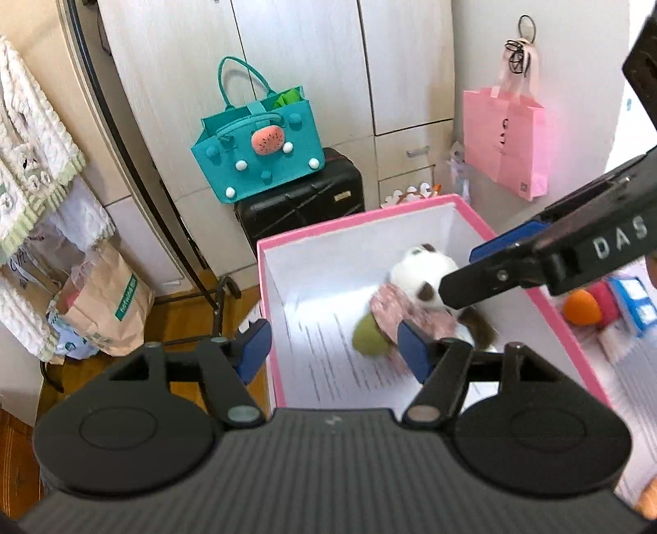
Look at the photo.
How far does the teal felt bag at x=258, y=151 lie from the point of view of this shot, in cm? about 66.7 cm
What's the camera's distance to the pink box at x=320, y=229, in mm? about 279 mm
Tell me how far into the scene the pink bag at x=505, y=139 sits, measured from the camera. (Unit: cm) about 72.2 cm
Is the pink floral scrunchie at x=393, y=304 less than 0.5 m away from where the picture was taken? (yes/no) yes
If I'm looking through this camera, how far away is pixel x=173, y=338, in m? about 1.089 m
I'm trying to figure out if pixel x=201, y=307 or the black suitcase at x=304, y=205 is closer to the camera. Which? the black suitcase at x=304, y=205
